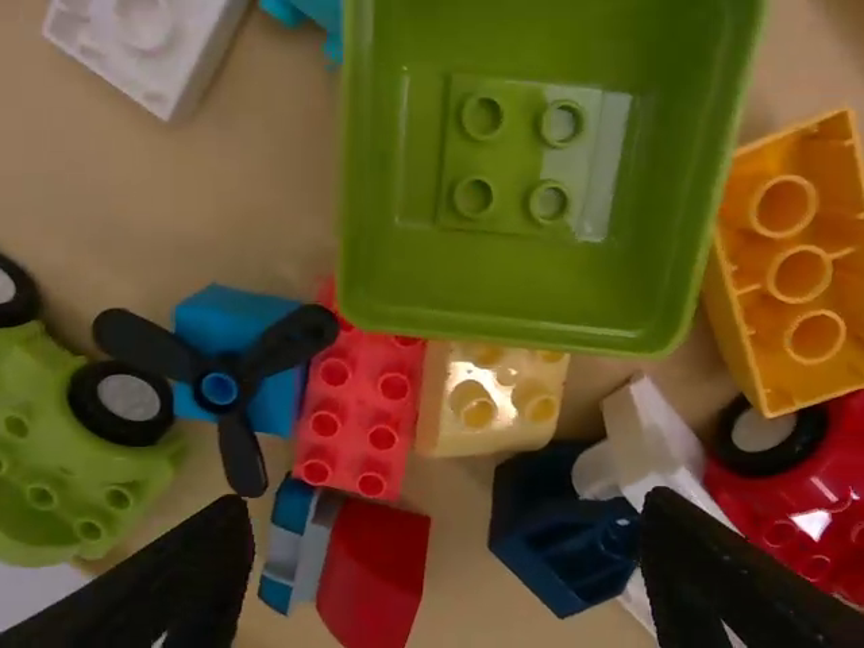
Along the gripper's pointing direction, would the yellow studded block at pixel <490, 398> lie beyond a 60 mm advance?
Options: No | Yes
No
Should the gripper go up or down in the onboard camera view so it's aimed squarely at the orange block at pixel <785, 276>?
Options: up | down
up
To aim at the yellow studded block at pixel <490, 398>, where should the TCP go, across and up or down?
right 11 mm, up 0 mm
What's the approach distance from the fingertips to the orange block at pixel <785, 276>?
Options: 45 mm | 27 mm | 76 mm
45 mm
